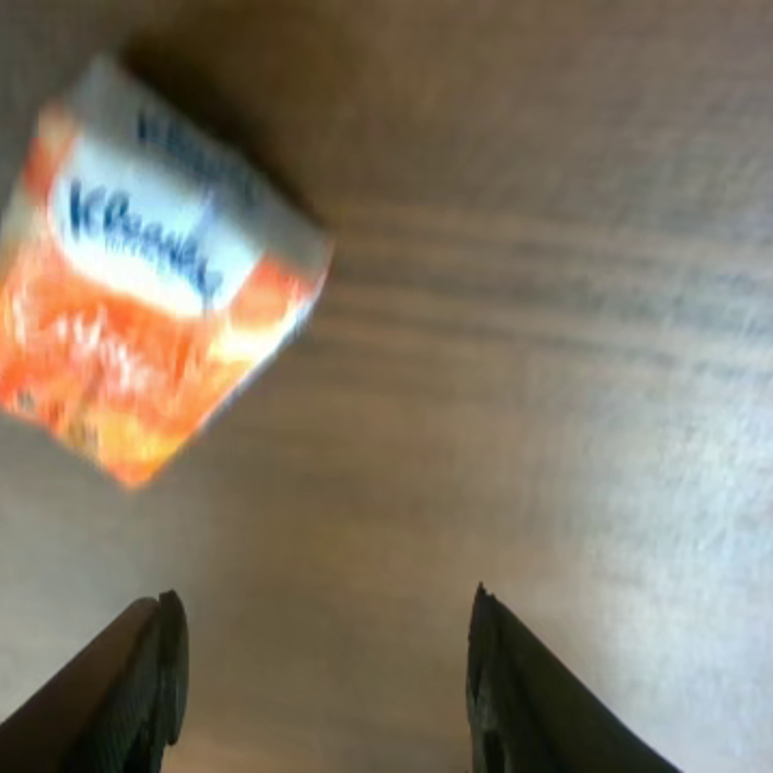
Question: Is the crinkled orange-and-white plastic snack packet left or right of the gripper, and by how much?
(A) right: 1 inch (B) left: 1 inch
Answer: B

